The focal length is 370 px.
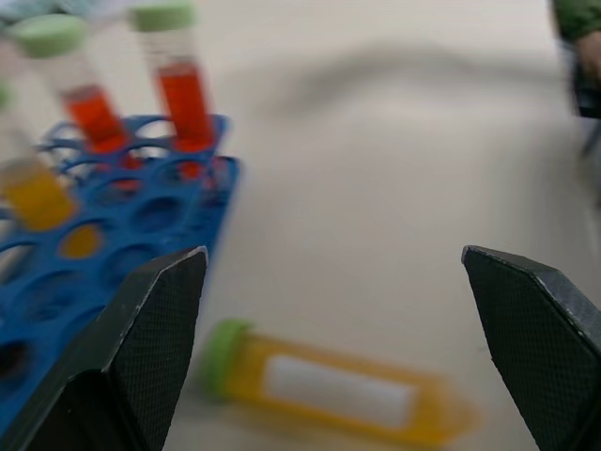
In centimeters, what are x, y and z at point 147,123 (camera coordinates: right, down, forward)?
(-10.4, -7.1, 25.2)

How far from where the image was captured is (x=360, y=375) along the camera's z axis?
6.79 inches

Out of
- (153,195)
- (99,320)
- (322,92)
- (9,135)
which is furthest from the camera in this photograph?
(322,92)

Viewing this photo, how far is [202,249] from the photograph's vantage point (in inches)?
3.92

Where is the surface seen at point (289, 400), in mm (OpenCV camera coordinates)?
(-5, 78, 166)

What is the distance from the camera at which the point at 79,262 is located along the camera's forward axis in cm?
17.4

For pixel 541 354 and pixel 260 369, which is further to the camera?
pixel 260 369

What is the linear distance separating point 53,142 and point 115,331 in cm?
24.6

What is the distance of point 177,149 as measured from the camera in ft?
0.770

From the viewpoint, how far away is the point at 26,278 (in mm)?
166

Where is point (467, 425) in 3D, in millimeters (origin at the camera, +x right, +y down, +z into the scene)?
(69, 82, 151)

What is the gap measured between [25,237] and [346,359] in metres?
0.173

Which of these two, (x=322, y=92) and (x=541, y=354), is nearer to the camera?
(x=541, y=354)

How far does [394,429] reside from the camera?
0.511 feet

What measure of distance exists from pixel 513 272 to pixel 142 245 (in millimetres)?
160

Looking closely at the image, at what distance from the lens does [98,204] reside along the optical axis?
20.7 centimetres

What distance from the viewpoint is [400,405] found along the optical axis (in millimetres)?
162

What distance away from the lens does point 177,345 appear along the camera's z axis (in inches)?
3.06

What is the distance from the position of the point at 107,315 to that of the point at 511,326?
0.080 metres

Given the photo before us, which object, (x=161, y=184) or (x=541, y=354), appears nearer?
(x=541, y=354)

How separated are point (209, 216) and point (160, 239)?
2.70 inches

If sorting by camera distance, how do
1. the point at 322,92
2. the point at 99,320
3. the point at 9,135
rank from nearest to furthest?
the point at 99,320 < the point at 9,135 < the point at 322,92

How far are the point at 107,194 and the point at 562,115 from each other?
0.355 meters
